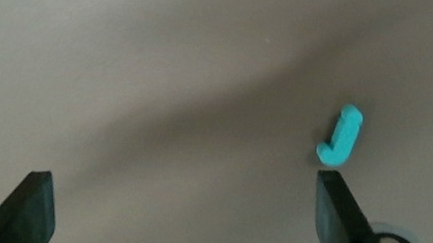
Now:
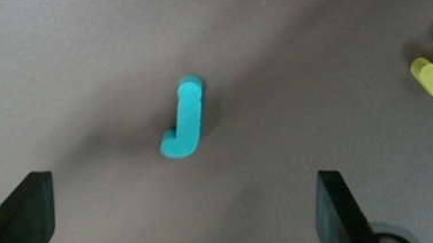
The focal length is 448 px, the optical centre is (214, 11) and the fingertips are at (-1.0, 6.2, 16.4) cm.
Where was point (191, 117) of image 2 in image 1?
[348, 137]
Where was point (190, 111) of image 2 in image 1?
[350, 132]
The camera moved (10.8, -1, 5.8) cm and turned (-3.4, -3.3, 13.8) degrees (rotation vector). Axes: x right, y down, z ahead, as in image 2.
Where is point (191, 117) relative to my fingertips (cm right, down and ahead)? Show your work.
Match in image 1: (348, 137)
Lens distortion: small
Corrected for the turn = (348, 137) rotated by (3.4, 3.3, -13.8) degrees = (398, 73)
Shift in x = 398 − 191 = 207 px
Pixels from centre = 398 − 214 = 184 px
Depth = (focal length × move right − pixels from centre × move ahead) / shift = (448 × 10.8 − 184 × 5.8) / 207 = (4838.4 − 1067.2) / 207 = 3771.2 / 207 = 18.2 cm
Right of the camera = (x − centre x) × depth / focal length = (191 − 214) × 18.2 / 448 = -0.9 cm
Down from the camera = (y − centre y) × depth / focal length = (117 − 11) × 18.2 / 448 = 4.3 cm
From the fingertips = (right, down, depth) − fingertips = (-0.9, 4.3, 18.2) − (-1.0, 6.2, 16.4) = (0.1, -1.9, 1.8) cm
Would the fingertips close on that exact spot? no
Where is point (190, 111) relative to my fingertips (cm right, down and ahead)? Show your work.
Match in image 1: (350, 132)
Lens distortion: small
Corrected for the turn = (350, 132) rotated by (3.4, 3.3, -13.8) degrees = (399, 67)
Shift in x = 399 − 190 = 209 px
Pixels from centre = 399 − 214 = 185 px
Depth = (focal length × move right − pixels from centre × move ahead) / shift = (448 × 10.8 − 185 × 5.8) / 209 = (4838.4 − 1073) / 209 = 3765.4 / 209 = 18.0 cm
Right of the camera = (x − centre x) × depth / focal length = (190 − 214) × 18.0 / 448 = -1.0 cm
Down from the camera = (y − centre y) × depth / focal length = (111 − 11) × 18.0 / 448 = 4.0 cm
From the fingertips = (right, down, depth) − fingertips = (-1.0, 4.0, 18.0) − (-1.0, 6.2, 16.4) = (0.0, -2.2, 1.6) cm
Would the fingertips close on that exact spot? no
